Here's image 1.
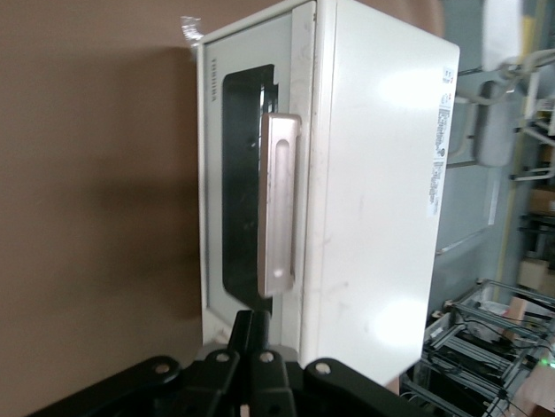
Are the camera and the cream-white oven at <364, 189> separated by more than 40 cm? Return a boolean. false
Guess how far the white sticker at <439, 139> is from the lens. That's 34.9 cm.
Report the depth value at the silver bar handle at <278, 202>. About 24.4 cm.
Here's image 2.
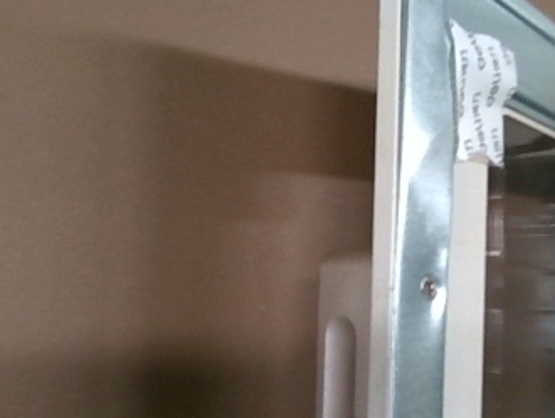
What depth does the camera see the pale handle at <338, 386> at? Somewhere near 17.0 cm.
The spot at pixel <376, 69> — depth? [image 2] Somewhere near 24.4 cm.
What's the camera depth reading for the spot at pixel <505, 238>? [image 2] It's about 25.8 cm away.
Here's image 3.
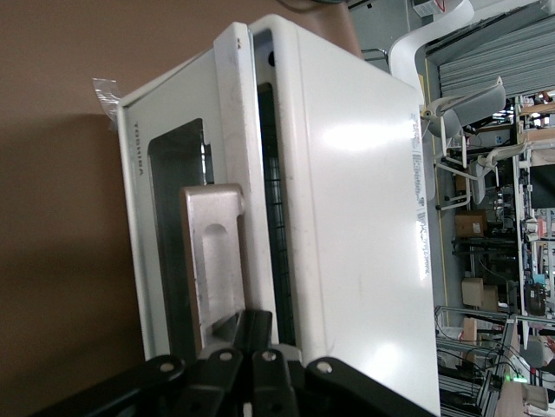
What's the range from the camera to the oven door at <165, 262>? I'd estimate 25.3 cm.
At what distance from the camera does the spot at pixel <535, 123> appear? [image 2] It's 19.0 cm away.
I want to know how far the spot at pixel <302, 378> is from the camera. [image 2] 21.6 cm.
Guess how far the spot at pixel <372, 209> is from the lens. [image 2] I'd estimate 23.6 cm.
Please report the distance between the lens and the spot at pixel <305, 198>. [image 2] Approximately 22.4 cm.
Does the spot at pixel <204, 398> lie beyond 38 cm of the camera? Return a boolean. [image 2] false
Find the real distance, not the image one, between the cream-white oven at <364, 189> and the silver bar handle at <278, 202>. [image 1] Just about 8.0 cm.
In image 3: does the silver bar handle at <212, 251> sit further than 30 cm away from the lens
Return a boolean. false
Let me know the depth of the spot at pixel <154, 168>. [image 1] Looks like 37.4 cm.
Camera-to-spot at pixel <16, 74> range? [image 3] It's roughly 24.6 cm from the lens.
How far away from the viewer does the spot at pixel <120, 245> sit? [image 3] It's roughly 30.0 cm from the lens.
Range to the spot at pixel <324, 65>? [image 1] Around 23.0 cm.
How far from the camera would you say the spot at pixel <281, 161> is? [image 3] Maybe 16.7 cm.
